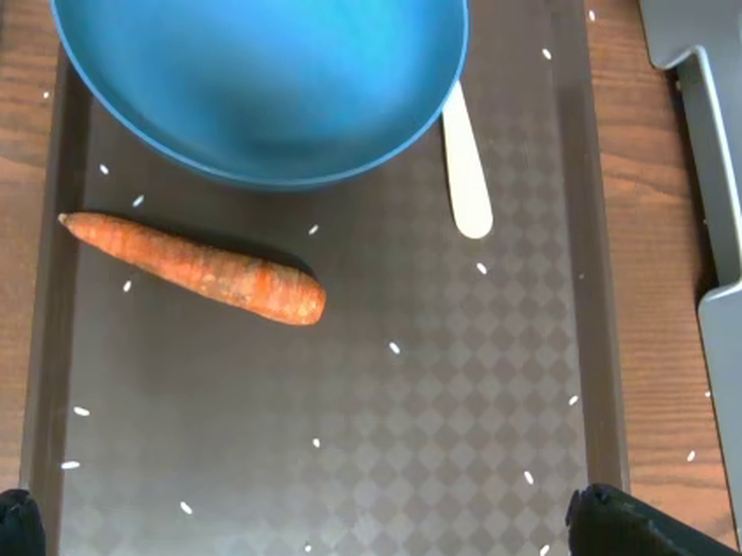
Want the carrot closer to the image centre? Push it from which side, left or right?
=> left
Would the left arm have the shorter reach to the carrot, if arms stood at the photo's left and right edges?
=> yes
